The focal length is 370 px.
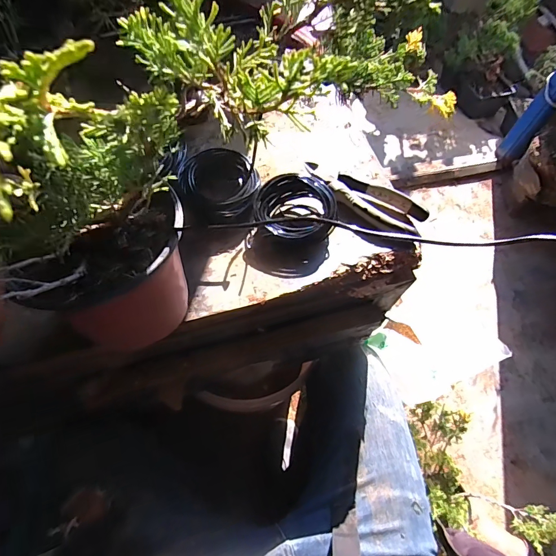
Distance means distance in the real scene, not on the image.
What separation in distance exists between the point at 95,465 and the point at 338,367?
35.6 centimetres

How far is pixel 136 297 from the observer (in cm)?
28.4

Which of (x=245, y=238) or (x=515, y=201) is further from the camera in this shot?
(x=515, y=201)

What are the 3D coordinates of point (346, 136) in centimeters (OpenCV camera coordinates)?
(9.2, -19.0, 50.2)

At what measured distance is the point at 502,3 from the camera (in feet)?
4.95

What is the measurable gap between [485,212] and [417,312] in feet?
1.57

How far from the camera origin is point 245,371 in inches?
18.07

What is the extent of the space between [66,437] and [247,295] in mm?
273

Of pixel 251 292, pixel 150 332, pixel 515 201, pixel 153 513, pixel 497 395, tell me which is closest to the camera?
pixel 150 332

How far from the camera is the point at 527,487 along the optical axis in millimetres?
856

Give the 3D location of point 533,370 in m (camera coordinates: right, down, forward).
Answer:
(0.705, 0.254, 0.989)

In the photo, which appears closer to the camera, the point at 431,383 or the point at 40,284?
the point at 40,284

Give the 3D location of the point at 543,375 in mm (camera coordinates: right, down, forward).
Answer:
(731, 267, 984)

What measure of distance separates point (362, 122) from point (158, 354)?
138.3 centimetres

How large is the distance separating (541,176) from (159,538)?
1.27 metres

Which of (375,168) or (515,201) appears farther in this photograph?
(515,201)

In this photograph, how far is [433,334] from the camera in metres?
1.05

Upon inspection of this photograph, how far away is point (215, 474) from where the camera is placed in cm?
63.8

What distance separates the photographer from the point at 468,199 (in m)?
1.27

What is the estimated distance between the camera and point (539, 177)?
1083mm

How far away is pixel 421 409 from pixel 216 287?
54.8 cm

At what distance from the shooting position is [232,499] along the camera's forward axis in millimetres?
575

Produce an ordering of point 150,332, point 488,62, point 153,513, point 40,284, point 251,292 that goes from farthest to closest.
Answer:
point 488,62
point 153,513
point 251,292
point 150,332
point 40,284
